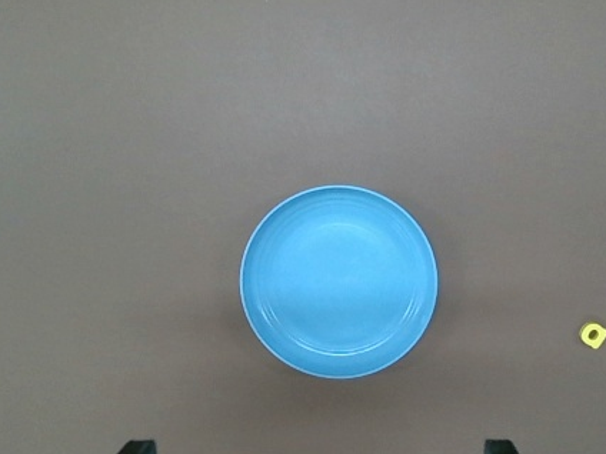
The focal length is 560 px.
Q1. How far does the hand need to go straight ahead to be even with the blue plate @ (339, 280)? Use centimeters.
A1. 41.1 centimeters forward.

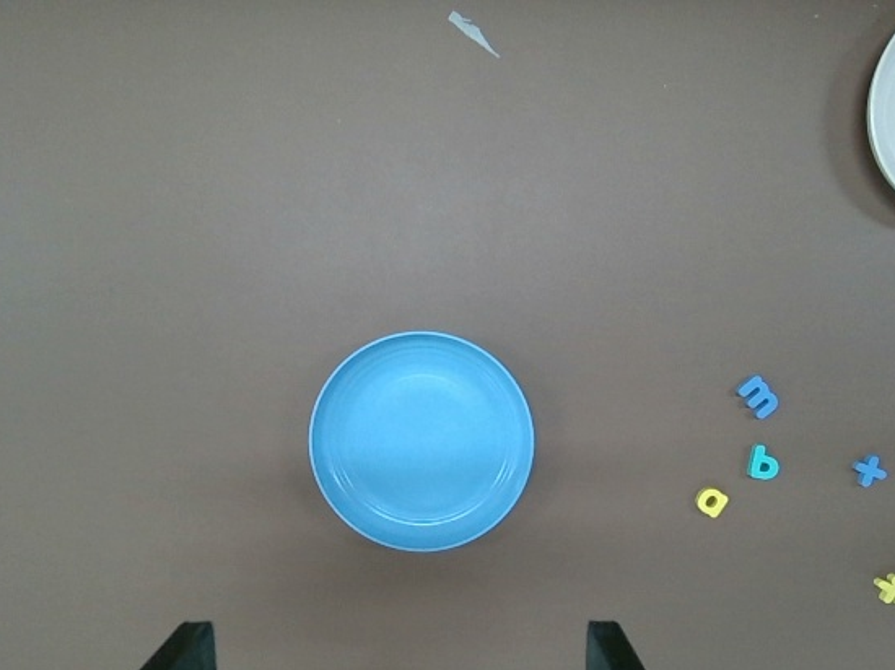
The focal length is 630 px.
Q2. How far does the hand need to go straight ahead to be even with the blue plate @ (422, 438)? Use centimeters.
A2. 41.1 centimeters forward.

